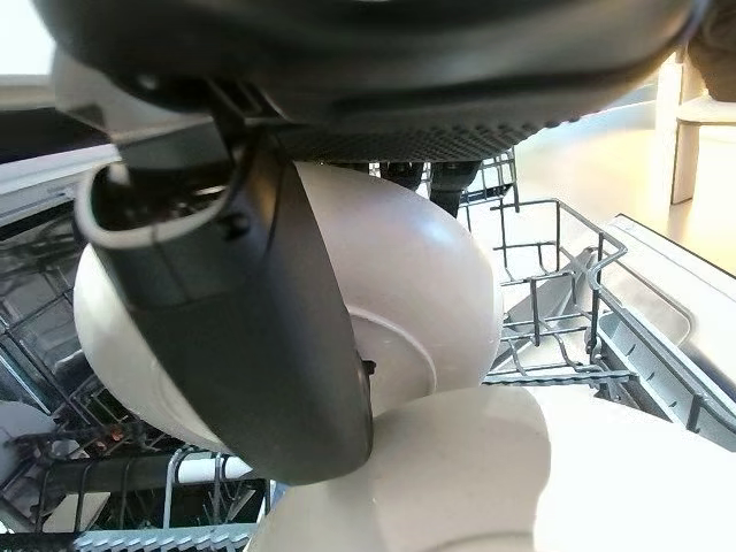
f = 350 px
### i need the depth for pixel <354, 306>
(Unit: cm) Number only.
10.5

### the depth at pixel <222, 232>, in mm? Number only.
49

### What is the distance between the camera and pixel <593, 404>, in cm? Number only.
11.5

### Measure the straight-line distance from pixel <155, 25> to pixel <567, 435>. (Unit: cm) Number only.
12.9

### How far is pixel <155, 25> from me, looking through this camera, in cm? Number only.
4.1

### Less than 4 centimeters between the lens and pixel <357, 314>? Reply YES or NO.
NO

